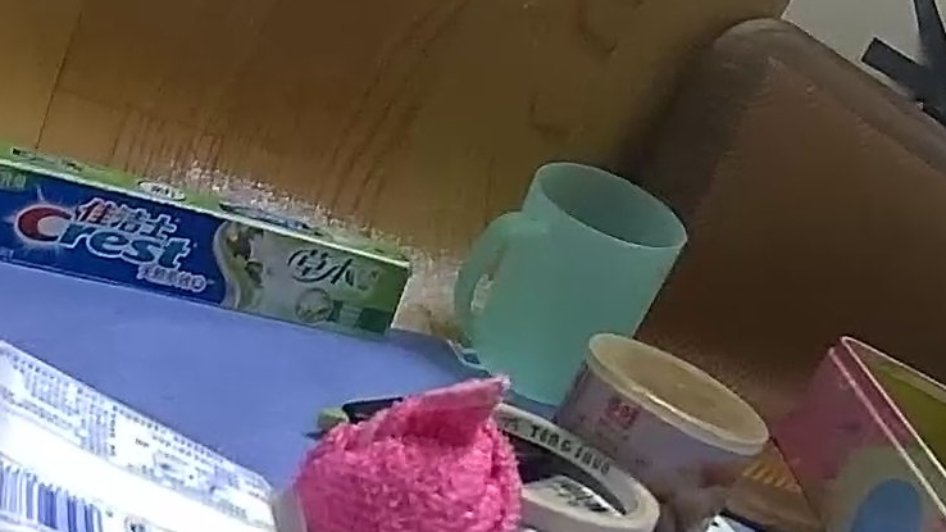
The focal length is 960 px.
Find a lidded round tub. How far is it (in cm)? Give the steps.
Location: (668, 439)
Opposite edges: (575, 377), (730, 487)
Size in pixels = √((730 - 575)² + (487 - 377)²) = 190 px
True size ≈ 7.3 cm
Distance = focal length · true size / size in pixels = 960 · 7.3 / 190 = 36.9 cm
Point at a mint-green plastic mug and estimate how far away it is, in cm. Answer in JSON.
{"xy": [573, 285], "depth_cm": 42.3}
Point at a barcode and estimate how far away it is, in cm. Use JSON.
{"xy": [37, 498], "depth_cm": 17.1}
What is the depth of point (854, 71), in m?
0.53
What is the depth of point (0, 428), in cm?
17.8
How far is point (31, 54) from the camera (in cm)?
36.1
